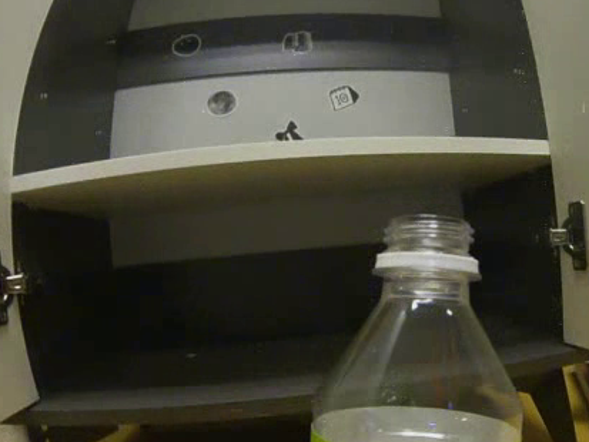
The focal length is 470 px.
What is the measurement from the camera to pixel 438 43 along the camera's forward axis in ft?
2.084

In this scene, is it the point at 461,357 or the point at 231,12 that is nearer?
the point at 461,357

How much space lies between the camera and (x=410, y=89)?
2.053 ft

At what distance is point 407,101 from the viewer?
62.5 cm

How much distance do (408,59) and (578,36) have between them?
0.348 m

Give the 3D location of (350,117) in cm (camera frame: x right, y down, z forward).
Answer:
(6.9, -16.2, 62.0)

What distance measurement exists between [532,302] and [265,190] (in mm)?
297

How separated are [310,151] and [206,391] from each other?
22.3 cm

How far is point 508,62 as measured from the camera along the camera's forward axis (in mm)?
433

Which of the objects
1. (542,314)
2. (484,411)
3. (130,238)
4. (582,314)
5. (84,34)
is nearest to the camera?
(484,411)

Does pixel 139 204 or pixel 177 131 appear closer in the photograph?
pixel 139 204

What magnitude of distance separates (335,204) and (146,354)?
1.015 feet

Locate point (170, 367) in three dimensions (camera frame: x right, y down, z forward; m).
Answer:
(-0.132, 0.158, 0.435)

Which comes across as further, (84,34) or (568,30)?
(84,34)

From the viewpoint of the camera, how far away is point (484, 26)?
487mm

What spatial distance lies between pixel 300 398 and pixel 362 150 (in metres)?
0.211

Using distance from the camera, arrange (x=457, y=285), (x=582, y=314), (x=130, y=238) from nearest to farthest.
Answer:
1. (x=457, y=285)
2. (x=582, y=314)
3. (x=130, y=238)

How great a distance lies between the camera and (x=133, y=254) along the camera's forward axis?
57.2 centimetres

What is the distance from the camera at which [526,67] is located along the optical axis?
392mm

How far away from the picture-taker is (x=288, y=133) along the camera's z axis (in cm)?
61.6

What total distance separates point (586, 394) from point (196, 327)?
1.624 feet

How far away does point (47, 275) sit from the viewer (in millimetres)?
370

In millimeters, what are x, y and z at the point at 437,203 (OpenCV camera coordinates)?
(184, -29, 586)
